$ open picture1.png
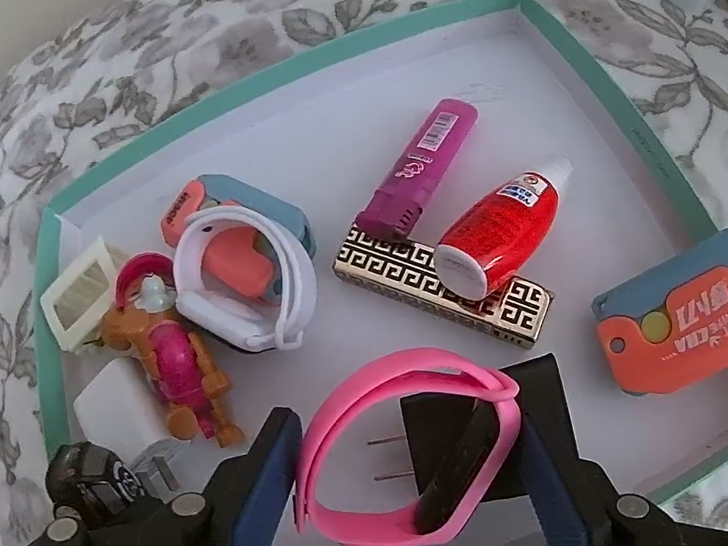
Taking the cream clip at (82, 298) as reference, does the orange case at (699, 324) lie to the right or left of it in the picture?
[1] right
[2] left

1

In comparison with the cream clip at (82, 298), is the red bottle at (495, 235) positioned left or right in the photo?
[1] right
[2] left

1

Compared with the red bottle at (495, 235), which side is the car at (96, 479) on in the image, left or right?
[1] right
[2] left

2

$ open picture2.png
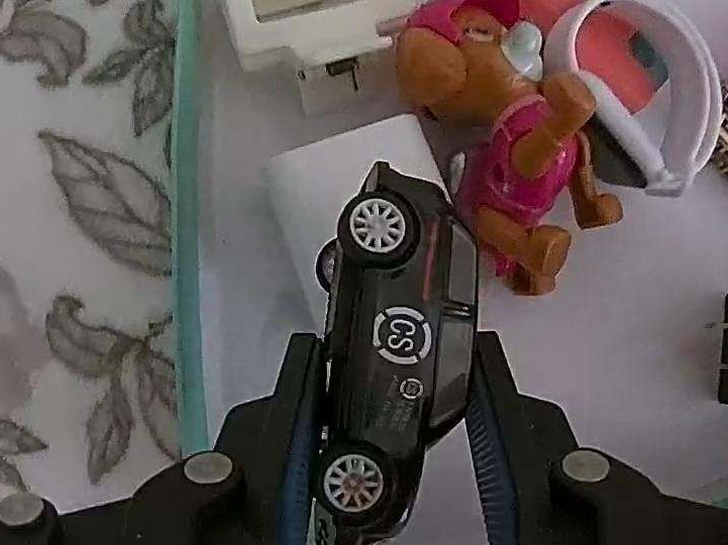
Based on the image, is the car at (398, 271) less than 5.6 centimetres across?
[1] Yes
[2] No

1

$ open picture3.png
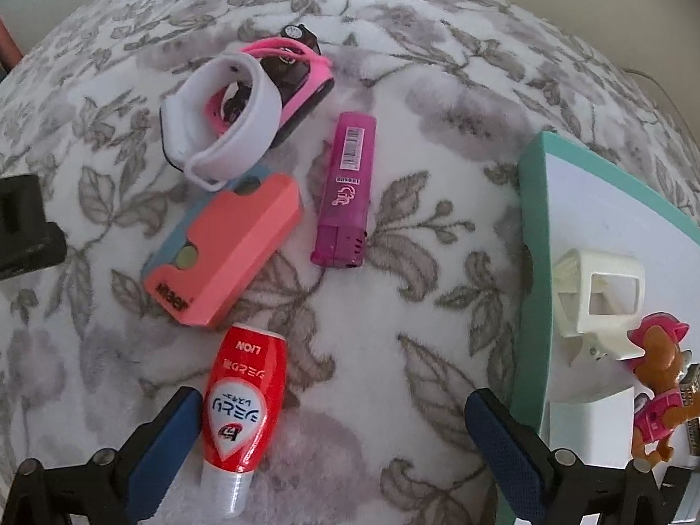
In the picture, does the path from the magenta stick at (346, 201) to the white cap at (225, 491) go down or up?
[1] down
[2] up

1

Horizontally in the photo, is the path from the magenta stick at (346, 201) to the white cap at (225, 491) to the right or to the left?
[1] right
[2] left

2

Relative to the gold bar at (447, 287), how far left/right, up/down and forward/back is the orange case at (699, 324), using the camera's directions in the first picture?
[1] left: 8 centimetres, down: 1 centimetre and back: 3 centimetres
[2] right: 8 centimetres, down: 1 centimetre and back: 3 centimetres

2

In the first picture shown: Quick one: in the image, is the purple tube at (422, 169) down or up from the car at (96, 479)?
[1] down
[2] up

2

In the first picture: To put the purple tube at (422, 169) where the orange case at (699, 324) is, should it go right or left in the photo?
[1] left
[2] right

2

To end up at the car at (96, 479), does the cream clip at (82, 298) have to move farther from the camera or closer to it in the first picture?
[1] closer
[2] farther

1

